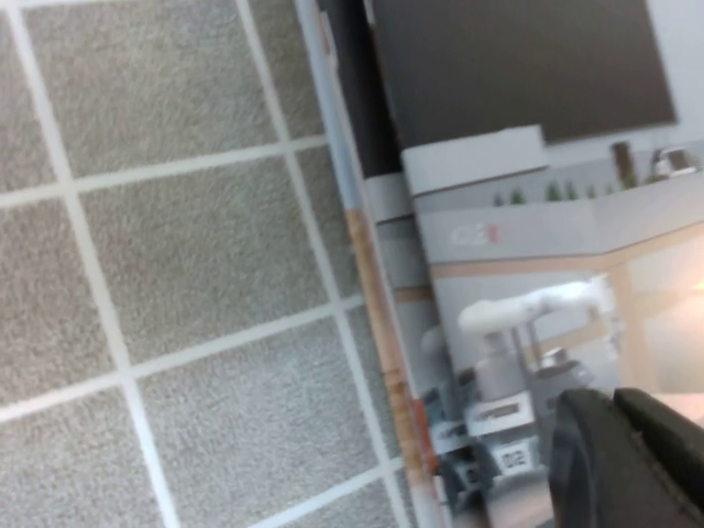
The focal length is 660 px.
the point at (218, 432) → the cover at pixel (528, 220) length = 9.9 centimetres
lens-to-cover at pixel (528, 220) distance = 18.3 centimetres
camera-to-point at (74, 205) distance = 15.3 centimetres
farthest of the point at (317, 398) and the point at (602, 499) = the point at (317, 398)
